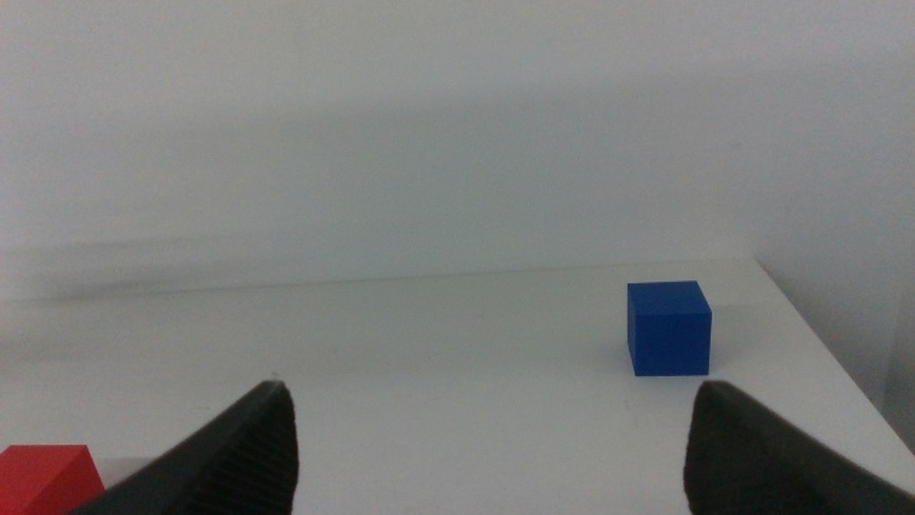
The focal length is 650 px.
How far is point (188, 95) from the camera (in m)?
0.624
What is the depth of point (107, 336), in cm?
60.7
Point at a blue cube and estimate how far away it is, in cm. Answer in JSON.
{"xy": [668, 306], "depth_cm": 44.9}
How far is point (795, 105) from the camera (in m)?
0.574
